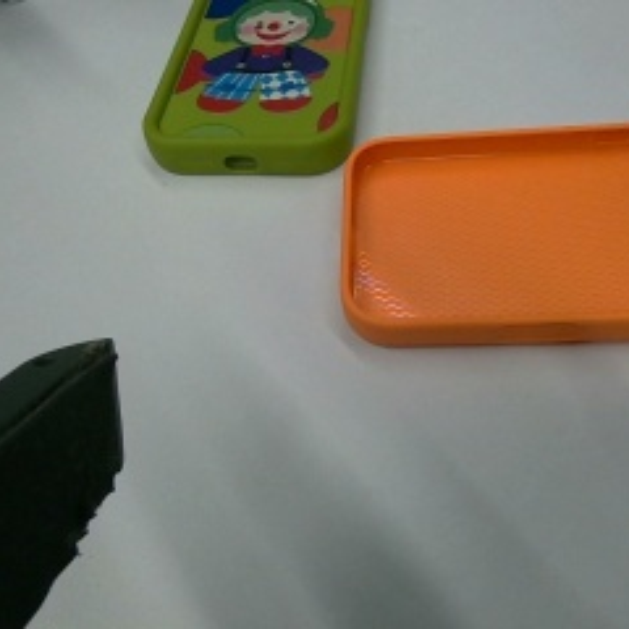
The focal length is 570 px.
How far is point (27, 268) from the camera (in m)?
0.190
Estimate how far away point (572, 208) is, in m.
0.179
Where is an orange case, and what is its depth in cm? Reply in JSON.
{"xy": [562, 234], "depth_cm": 17.4}
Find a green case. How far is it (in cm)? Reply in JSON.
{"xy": [250, 114], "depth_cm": 20.2}
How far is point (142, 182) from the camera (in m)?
0.206
